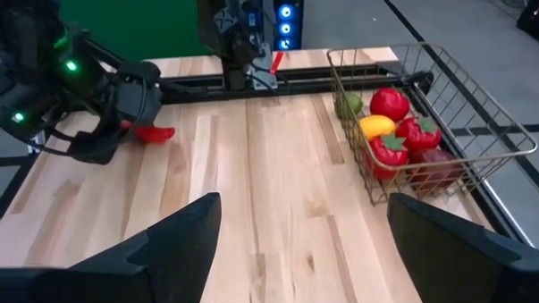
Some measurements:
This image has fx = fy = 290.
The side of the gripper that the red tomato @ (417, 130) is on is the right.
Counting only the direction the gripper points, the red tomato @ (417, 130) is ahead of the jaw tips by 36.2 centimeters.
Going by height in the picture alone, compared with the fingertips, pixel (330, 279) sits lower.
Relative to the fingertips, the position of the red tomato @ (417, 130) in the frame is higher.
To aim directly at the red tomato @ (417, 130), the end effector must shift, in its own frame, down.
